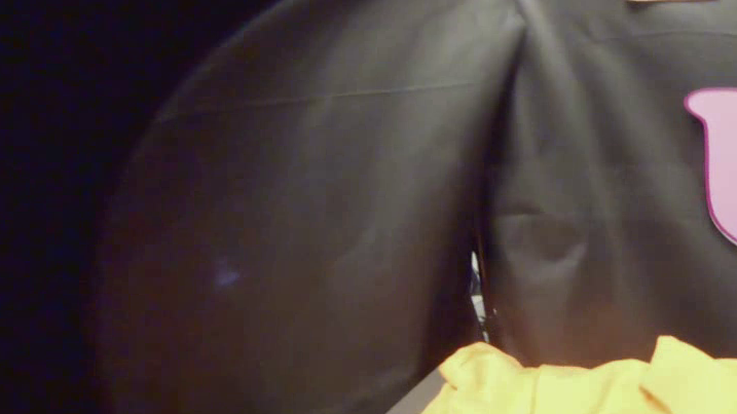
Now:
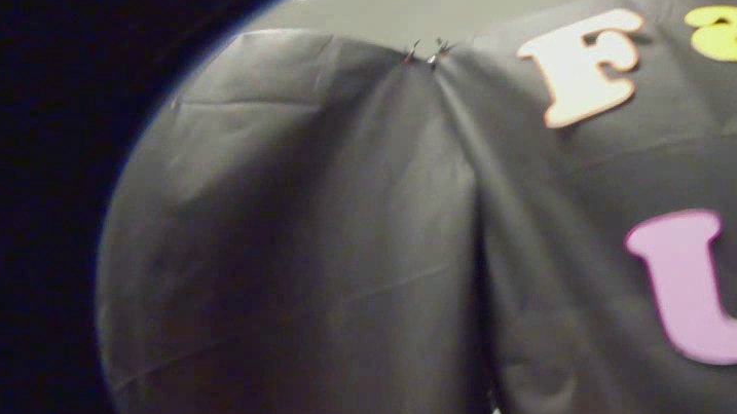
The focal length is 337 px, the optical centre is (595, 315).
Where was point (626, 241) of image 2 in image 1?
[686, 102]
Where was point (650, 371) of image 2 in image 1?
[677, 252]
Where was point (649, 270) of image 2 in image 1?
[705, 134]
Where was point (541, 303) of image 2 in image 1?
[568, 148]
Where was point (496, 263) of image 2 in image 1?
[527, 98]
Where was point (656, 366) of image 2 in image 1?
[686, 247]
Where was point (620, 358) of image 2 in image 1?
[646, 229]
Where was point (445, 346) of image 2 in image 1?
[439, 173]
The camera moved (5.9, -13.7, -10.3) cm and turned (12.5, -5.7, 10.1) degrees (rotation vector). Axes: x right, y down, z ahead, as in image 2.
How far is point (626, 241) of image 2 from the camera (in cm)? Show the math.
Same point in image 1: (686, 102)
Lens distortion: too large to triangulate
Estimated depth: about 52.2 cm
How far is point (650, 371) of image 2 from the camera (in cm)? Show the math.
Same point in image 1: (677, 252)
Lens distortion: too large to triangulate
Estimated depth: about 57.1 cm
